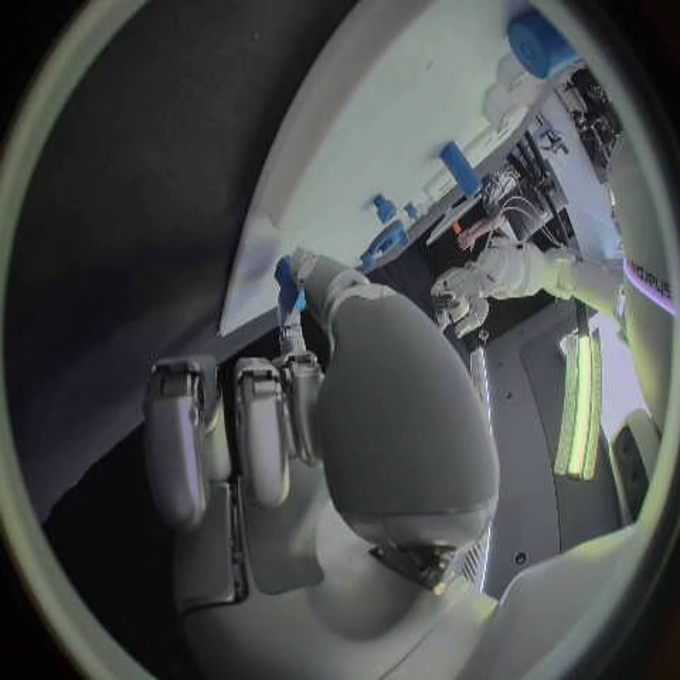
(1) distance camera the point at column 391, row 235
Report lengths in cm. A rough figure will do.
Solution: 24 centimeters.
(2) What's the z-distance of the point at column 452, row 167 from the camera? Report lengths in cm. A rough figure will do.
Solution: 10 centimeters.
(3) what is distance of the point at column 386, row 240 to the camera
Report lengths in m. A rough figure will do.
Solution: 0.25 meters.
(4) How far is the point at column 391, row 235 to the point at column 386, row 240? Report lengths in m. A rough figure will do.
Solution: 0.01 meters.
